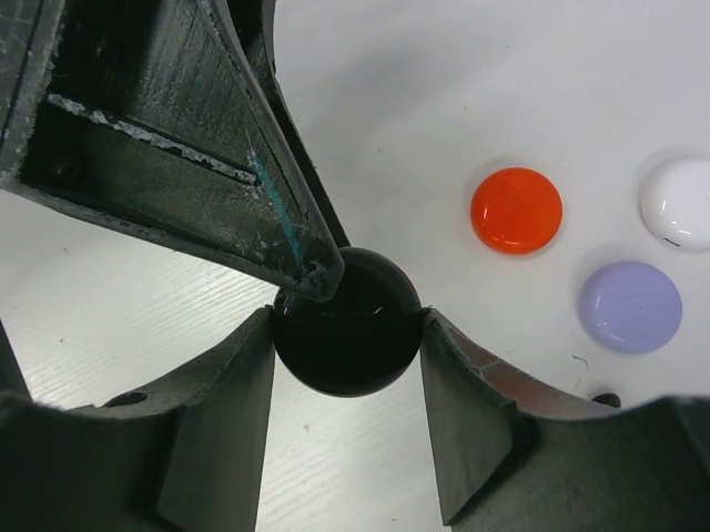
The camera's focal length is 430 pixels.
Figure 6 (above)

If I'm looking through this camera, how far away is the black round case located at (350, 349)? About 13.3 centimeters
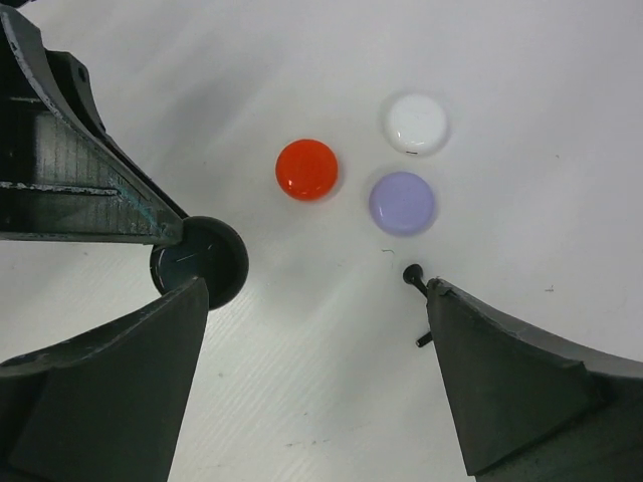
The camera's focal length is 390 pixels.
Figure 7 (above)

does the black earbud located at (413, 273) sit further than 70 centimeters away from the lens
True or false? False
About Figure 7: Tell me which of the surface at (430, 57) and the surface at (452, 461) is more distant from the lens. The surface at (430, 57)
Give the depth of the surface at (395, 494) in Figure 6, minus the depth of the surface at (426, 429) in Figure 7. -4.2 centimeters
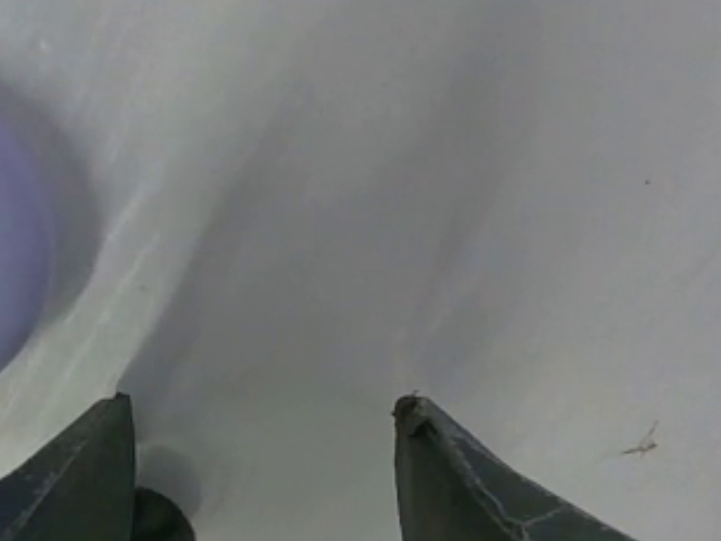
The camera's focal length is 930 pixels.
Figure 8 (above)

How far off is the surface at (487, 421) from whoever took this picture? About 16.0 centimeters
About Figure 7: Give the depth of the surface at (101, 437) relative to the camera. About 7.7 centimeters
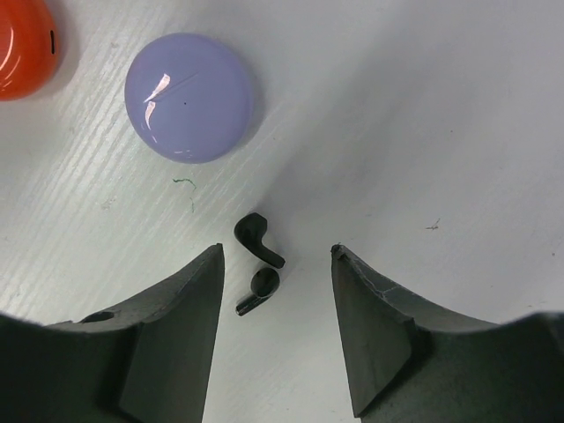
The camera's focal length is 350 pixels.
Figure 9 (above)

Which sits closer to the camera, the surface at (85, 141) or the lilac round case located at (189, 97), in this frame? The lilac round case located at (189, 97)
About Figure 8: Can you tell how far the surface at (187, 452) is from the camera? About 15.3 centimeters
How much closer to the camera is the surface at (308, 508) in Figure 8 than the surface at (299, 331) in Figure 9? 3.2 centimeters
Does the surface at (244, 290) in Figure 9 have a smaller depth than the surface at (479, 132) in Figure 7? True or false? True
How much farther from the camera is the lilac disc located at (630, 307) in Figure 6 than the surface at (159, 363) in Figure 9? 15.1 centimeters
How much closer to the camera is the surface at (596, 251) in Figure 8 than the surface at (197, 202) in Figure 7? 16.6 centimeters
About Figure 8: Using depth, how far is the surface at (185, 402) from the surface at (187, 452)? About 0.9 centimeters
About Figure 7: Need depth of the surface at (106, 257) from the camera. About 31.7 centimeters
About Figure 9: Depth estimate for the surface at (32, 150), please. About 15.1 centimeters
